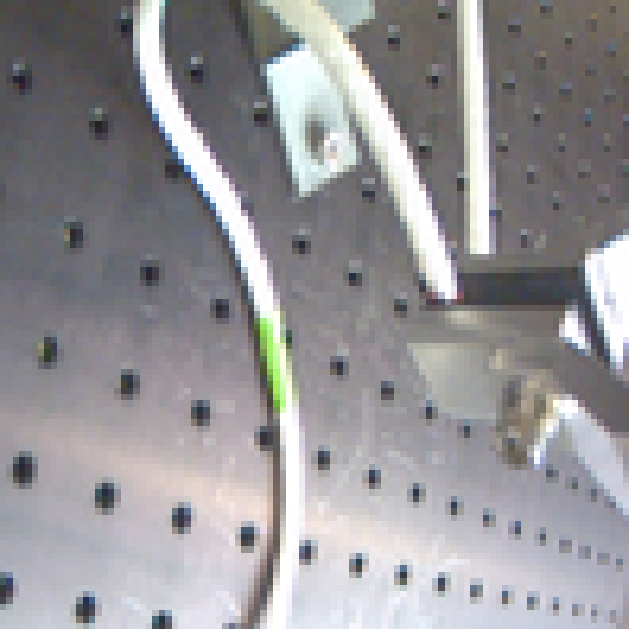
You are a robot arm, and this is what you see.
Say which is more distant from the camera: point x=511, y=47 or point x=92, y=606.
Of point x=511, y=47 and point x=92, y=606, the one farther from the camera is point x=511, y=47.

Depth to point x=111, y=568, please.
Point x=111, y=568 appears at a camera distance of 7.0 inches.

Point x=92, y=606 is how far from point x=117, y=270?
The straight-line distance between point x=117, y=270 and point x=92, y=606 is 2.8 inches.

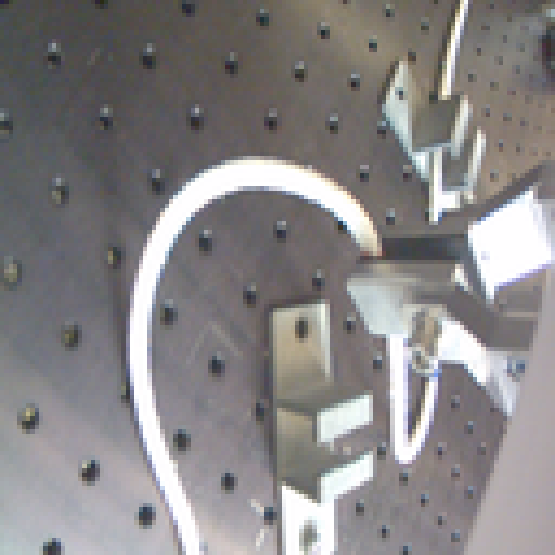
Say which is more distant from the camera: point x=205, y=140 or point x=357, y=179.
Of point x=205, y=140 and point x=357, y=179, the one farther from the camera is point x=357, y=179.

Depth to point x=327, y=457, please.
Point x=327, y=457 appears at a camera distance of 7.1 inches.

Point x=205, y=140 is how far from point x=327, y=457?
The straight-line distance between point x=327, y=457 and point x=205, y=140 is 4.1 inches.

